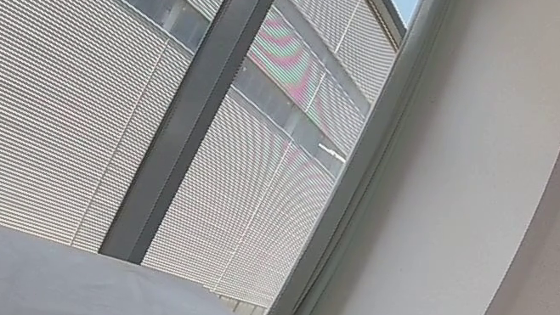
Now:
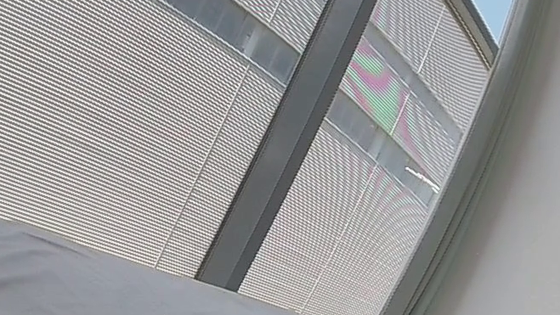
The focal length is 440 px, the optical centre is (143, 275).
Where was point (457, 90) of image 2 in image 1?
[367, 68]
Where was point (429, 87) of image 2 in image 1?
[345, 67]
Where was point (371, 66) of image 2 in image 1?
[288, 43]
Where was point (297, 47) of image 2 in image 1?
[210, 22]
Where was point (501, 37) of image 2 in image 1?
[410, 20]
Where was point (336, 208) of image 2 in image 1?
[239, 182]
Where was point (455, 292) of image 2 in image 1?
[357, 263]
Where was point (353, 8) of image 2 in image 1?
out of view
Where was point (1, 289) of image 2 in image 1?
out of view
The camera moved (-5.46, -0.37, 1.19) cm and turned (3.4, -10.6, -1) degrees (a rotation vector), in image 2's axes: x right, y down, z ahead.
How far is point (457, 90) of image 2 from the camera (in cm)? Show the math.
Same point in image 1: (367, 68)
Lens distortion: too large to triangulate
Depth ~ 172.4 cm
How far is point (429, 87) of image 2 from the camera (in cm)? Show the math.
Same point in image 1: (345, 67)
Lens distortion: too large to triangulate
Depth ~ 164.0 cm
